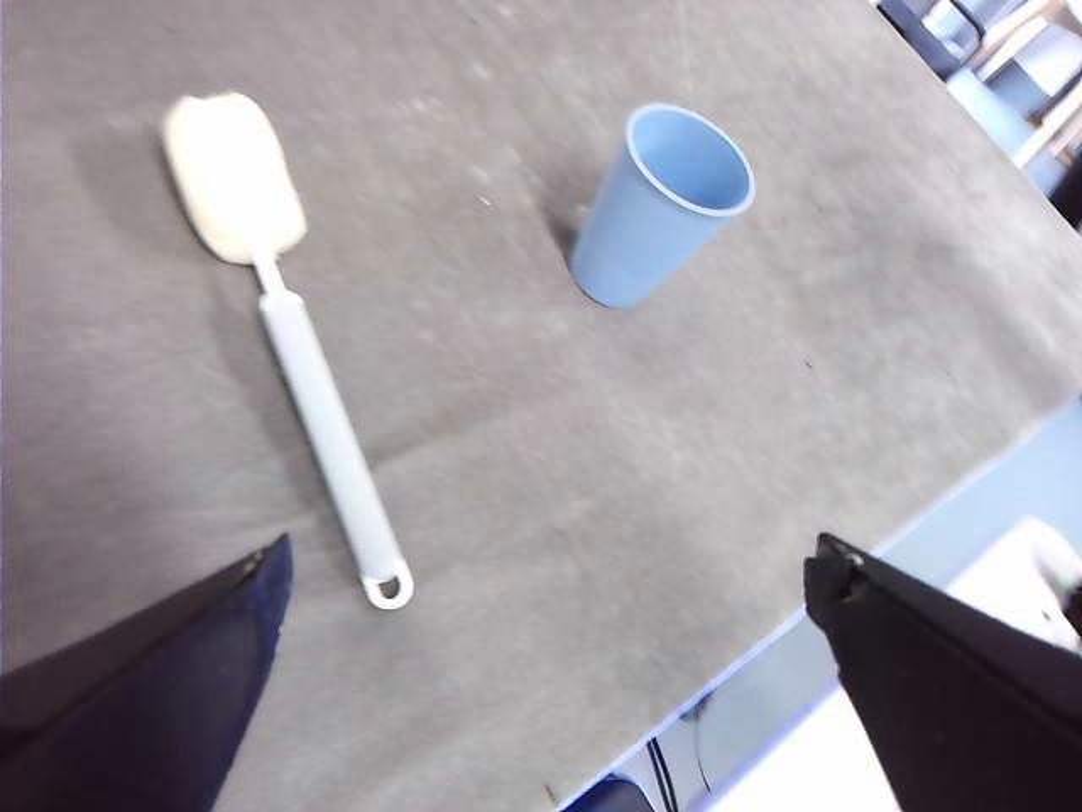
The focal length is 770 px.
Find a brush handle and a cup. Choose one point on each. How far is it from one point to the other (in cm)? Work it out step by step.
Brush handle: at (291, 330), depth ≈ 37.1 cm
Cup: at (682, 161), depth ≈ 45.8 cm
Difference across the image ≈ 23.1 cm
Depth difference = 45.8 - 37.1 = 8.7 cm
Distance = sqrt(difference across the image^2 + depth difference^2) = sqrt(23.1^2 + 8.7^2) = 24.7 cm
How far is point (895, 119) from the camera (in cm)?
79.8
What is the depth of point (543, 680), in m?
0.36
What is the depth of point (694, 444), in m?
0.47
